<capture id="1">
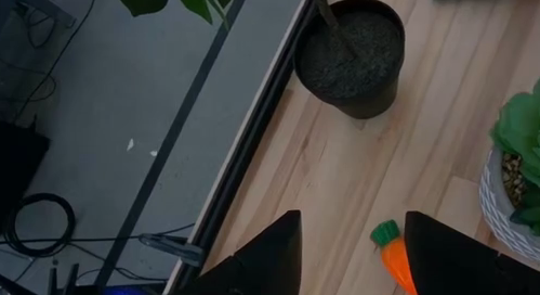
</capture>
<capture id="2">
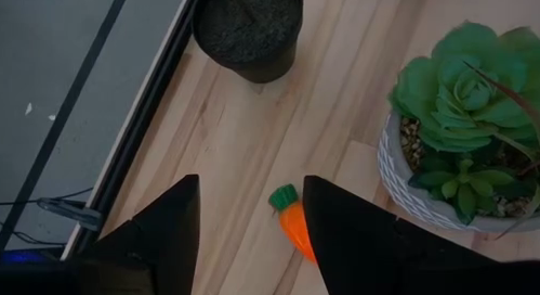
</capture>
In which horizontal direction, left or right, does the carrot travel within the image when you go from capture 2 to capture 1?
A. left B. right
B. right
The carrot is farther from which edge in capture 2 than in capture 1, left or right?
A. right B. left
A. right
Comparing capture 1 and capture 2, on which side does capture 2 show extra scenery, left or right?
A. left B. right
B. right
